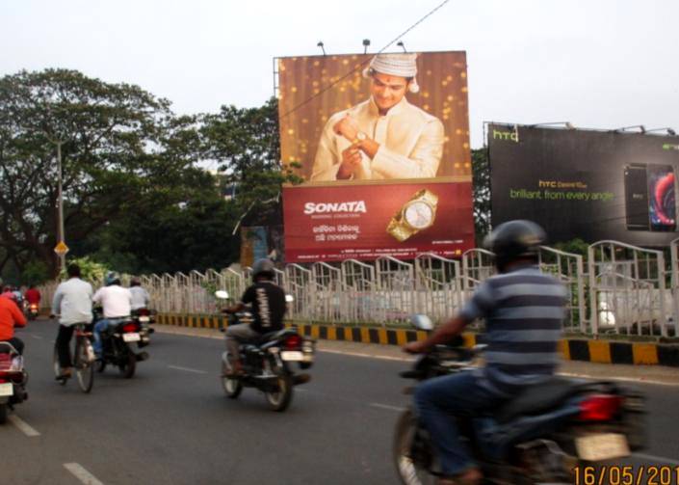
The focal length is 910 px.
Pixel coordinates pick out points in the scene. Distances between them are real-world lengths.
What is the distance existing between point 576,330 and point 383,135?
23.5 m

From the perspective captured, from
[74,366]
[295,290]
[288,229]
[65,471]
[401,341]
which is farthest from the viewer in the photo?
[288,229]

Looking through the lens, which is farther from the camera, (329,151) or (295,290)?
(329,151)

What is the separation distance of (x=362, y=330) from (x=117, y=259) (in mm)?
40584

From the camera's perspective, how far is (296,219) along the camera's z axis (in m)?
35.7

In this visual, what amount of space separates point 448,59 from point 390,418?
1164 inches

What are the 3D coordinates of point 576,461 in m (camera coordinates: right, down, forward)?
(1.04, 0.96, 3.97)

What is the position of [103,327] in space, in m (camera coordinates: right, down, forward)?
(-3.22, 1.16, 12.38)

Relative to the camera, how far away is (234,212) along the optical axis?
4500 centimetres

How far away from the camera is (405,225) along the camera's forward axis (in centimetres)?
3556

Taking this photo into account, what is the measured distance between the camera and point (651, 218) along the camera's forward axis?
36.9m

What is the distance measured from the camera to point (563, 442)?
3.94 metres

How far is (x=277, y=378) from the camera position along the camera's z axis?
346 inches

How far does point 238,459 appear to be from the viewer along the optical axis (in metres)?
6.54

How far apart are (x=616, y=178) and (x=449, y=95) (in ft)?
24.9

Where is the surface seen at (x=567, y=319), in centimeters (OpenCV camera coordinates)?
(330, 112, 1314)

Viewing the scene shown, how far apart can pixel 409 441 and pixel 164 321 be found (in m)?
27.6

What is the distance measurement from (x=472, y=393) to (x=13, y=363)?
557cm

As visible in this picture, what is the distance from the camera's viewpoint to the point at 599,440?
3.82 m

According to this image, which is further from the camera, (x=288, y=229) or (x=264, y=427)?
(x=288, y=229)

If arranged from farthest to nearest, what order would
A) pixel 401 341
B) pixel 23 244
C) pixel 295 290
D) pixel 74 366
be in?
pixel 23 244 → pixel 295 290 → pixel 401 341 → pixel 74 366

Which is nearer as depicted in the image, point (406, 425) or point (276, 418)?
point (406, 425)

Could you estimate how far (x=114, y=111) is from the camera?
4016 centimetres
